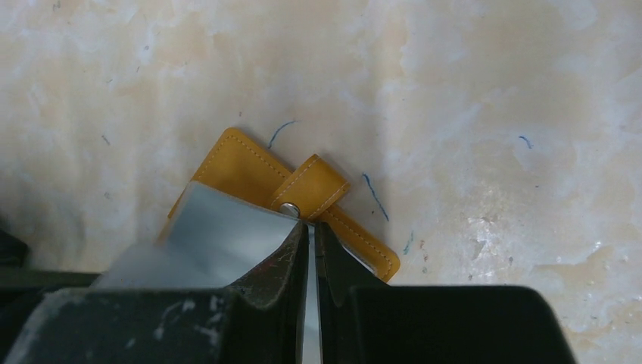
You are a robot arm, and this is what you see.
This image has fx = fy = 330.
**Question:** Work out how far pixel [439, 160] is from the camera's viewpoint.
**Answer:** 0.143 m

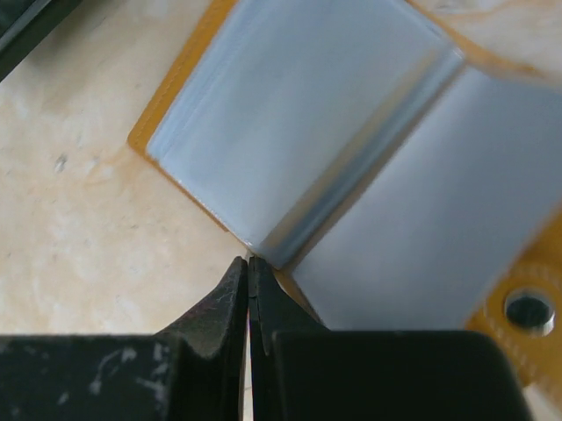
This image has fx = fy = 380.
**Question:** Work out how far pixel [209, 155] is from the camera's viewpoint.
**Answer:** 0.148 m

